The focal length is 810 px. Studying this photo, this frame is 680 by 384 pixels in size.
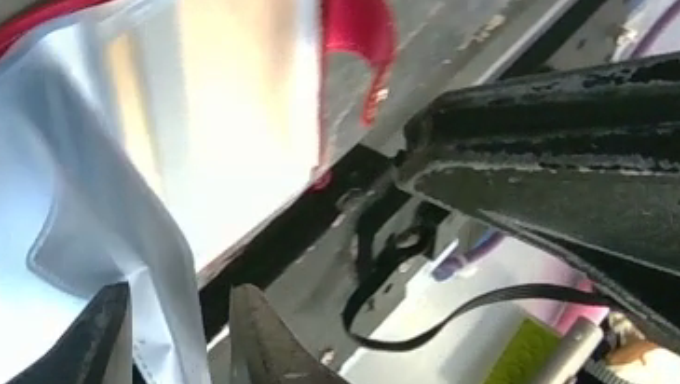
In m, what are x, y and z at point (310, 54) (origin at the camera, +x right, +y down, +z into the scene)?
(-0.009, -0.036, 0.217)

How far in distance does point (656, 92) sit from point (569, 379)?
636 mm

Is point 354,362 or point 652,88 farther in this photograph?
point 354,362

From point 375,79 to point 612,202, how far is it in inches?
5.74

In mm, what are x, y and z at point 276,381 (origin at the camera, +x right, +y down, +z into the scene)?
(-8, 22, 95)

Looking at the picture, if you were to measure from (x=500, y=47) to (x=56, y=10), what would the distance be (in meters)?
0.233

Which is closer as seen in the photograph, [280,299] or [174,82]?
[174,82]

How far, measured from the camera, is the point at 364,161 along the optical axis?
1.033 feet

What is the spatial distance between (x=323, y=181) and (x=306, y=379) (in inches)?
8.46

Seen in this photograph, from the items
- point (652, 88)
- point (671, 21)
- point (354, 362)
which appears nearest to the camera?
point (652, 88)

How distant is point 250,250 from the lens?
0.925 feet

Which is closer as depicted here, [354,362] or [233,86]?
[233,86]

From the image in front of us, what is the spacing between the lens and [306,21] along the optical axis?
0.680 ft

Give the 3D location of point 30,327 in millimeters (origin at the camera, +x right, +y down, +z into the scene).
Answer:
(-73, 32, 181)

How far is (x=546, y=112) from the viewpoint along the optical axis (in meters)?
0.113

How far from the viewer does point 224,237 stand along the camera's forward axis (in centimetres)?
24.1

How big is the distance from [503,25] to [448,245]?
11.8 cm

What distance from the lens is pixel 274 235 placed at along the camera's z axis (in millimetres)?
292

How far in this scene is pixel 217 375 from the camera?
0.297 m

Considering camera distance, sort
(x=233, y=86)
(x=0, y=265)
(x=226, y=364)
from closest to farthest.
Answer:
(x=0, y=265) → (x=233, y=86) → (x=226, y=364)

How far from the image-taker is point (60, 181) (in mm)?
163

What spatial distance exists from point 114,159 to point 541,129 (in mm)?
89

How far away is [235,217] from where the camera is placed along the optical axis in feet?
0.783
